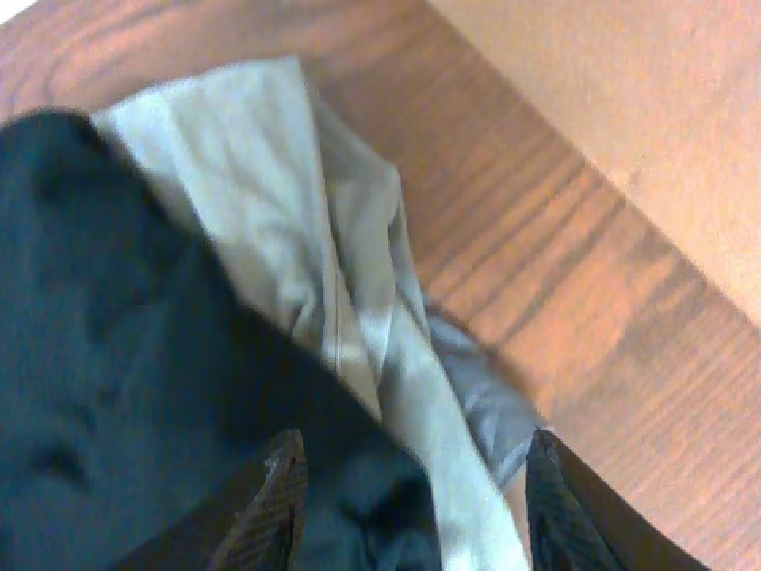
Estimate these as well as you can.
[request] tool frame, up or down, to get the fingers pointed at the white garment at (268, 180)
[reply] You'd move up.
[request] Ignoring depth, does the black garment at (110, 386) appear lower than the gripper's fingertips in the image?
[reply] No.
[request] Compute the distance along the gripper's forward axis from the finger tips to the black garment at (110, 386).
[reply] Looks like 81mm.
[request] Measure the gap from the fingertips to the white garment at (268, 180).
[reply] My estimate: 156mm.
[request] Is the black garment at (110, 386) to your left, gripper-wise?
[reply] Yes.
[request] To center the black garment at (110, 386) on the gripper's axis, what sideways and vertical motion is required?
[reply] The gripper should go 112mm left and 40mm down.
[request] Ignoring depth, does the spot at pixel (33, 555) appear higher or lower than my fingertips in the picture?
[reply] In the picture, the spot at pixel (33, 555) appears lower than the fingertips.
